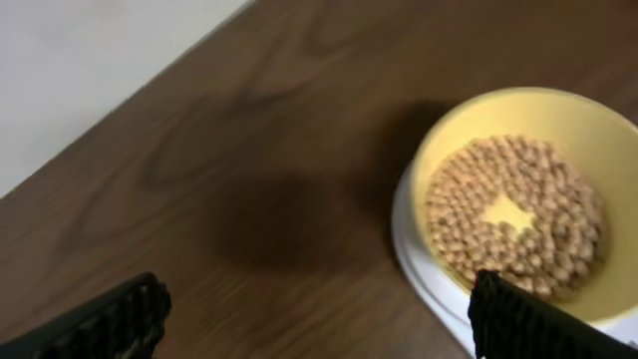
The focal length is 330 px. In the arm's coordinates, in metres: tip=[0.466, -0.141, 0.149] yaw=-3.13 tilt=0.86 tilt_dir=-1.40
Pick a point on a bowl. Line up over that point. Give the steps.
Bowl: at (518, 100)
Where the gripper would land: (358, 306)
Error right in the picture ~ 0.100 m
Error up in the picture ~ 0.106 m
Picture right, in the arm's axes = (cos(yaw), sin(yaw)) = (cos(-3.13), sin(-3.13)) = (-1.000, -0.012)
Picture up, in the arm's axes = (-sin(yaw), cos(yaw)) = (0.012, -1.000)
Move = error right * picture right + error up * picture up = 0.100 * (-1.000, -0.012) + 0.106 * (0.012, -1.000) = (-0.099, -0.107) m
Target = tip + move = (0.466, -0.141) + (-0.099, -0.107) = (0.367, -0.248) m
Length of the move = sqrt((-0.099)**2 + (-0.107)**2) = 0.146 m
Lined up already (within 0.02 m)? 0.146 >= 0.02, so no
